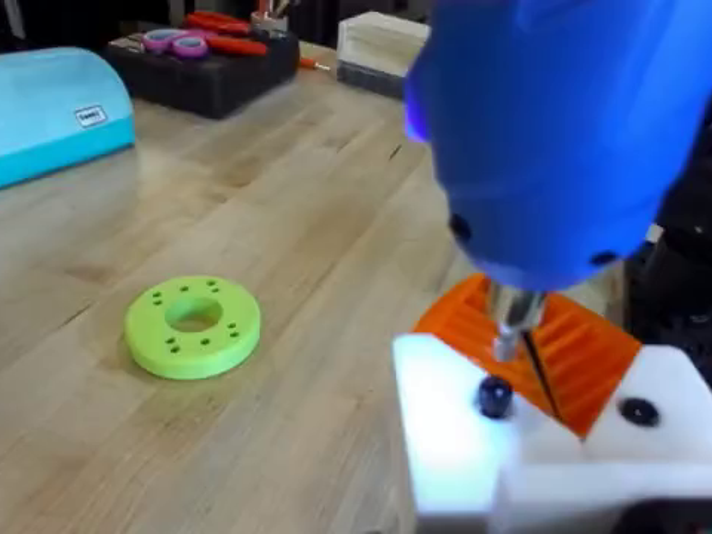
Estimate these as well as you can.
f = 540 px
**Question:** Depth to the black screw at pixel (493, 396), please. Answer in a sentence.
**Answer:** Relative to the camera, the black screw at pixel (493, 396) sits at a depth of 8.7 centimetres.

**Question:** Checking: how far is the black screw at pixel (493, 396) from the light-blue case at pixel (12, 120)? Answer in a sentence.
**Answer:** A string stretched from the black screw at pixel (493, 396) to the light-blue case at pixel (12, 120) would measure 54.3 centimetres.

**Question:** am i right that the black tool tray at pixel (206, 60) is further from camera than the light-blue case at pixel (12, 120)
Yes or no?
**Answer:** yes

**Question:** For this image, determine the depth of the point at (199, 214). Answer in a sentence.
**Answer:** Looking through the camera, the point at (199, 214) is about 51.4 centimetres away.

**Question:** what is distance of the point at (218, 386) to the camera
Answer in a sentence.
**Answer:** Measured from the camera, the point at (218, 386) is 35.4 centimetres away.

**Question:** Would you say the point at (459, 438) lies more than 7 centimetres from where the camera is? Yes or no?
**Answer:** yes

